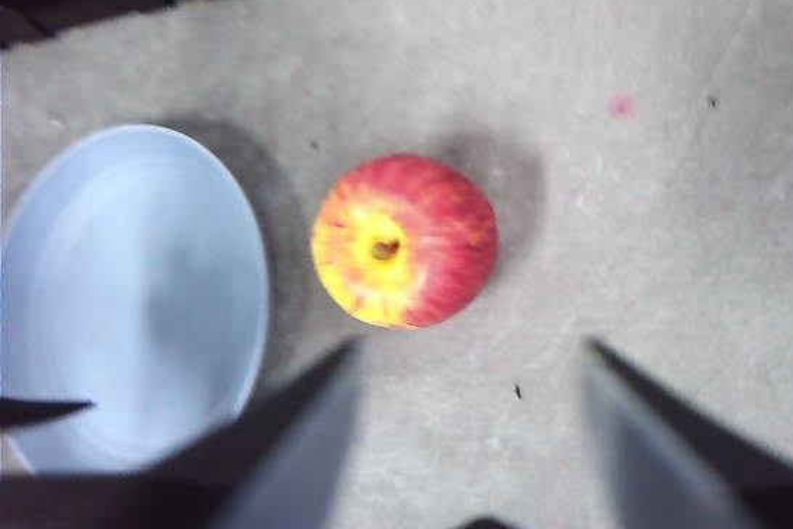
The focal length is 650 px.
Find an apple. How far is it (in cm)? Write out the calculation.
Pixel: (407, 240)
Opposite edges: (341, 178), (467, 305)
Span in the image = √((467 - 341)² + (305 - 178)²) = 179 px
Physical span ≈ 7.2 cm
Depth = focal length · physical span / span in the image = 650 · 7.2 / 179 = 26.1 cm
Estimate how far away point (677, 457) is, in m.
0.085
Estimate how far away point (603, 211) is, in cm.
28.7
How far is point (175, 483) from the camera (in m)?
0.061
